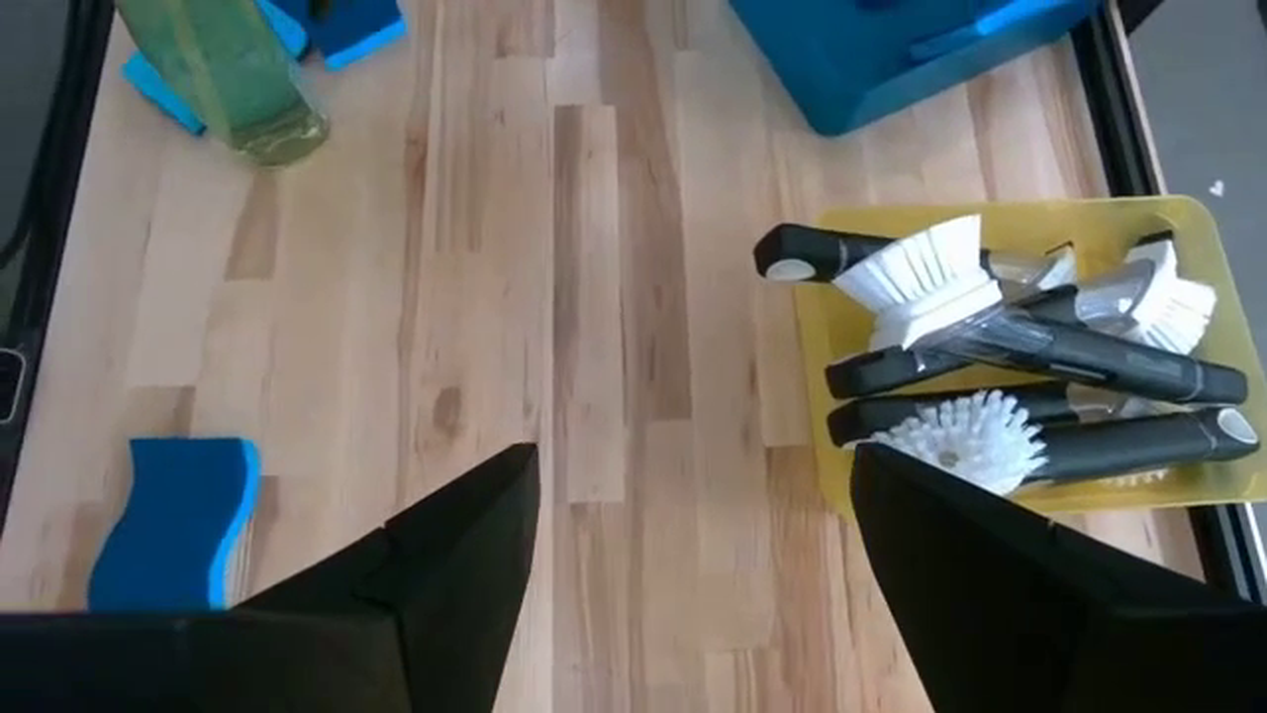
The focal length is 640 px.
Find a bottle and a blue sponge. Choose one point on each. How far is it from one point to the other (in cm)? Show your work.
Bottle: pixel (208, 42), depth ≈ 35.0 cm
Blue sponge: pixel (161, 565), depth ≈ 35.4 cm
Difference in the image plane ≈ 29.1 cm
Depth difference = 35.4 − 35.0 = 0.4 cm
Total distance = √(difference in the image plane² + depth difference²) = √(29.1² + 0.4²) = 29.1 cm
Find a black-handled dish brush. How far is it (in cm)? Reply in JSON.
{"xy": [974, 436], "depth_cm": 28.5}
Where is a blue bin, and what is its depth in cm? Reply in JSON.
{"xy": [868, 56], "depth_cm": 48.1}
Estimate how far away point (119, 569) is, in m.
0.352
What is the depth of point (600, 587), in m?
0.379
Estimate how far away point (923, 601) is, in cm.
8.4
